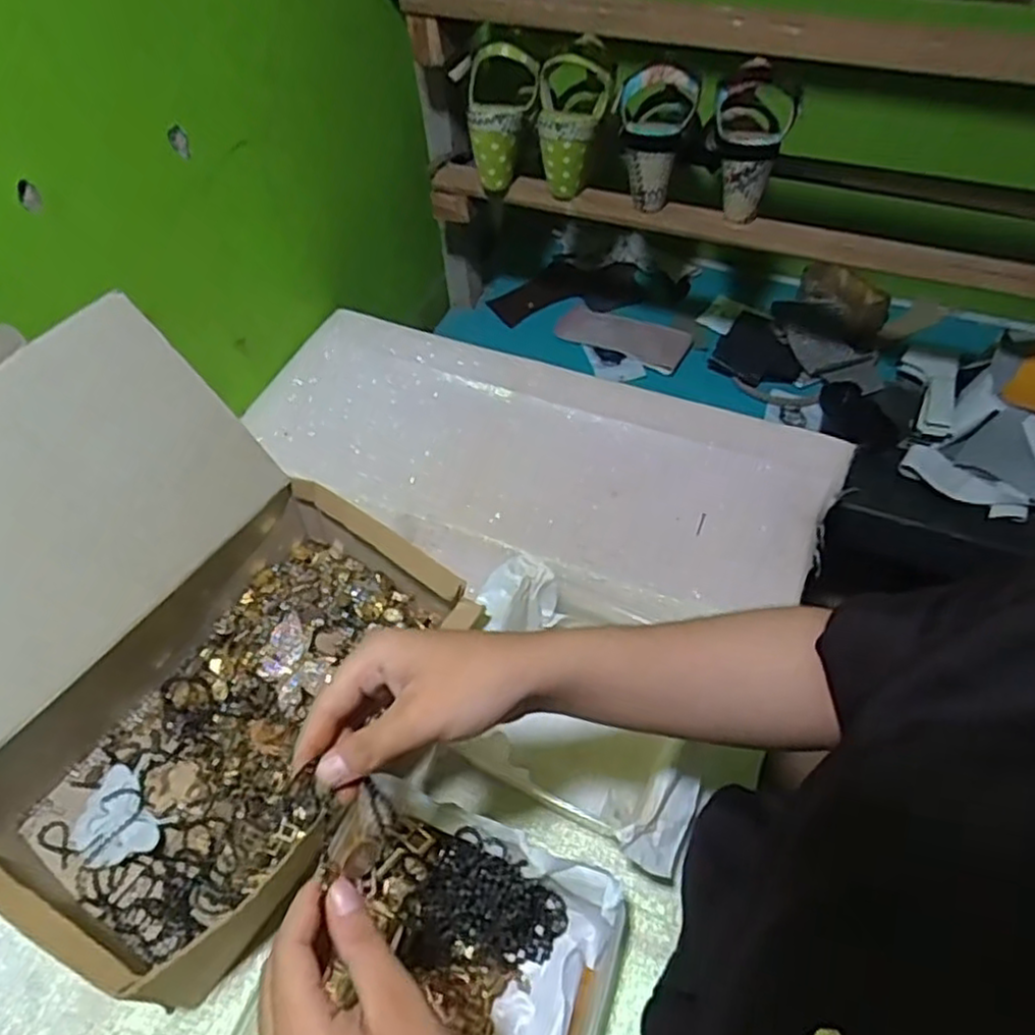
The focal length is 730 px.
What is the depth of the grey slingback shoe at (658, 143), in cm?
77.4
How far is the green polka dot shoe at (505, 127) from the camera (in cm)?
80.9
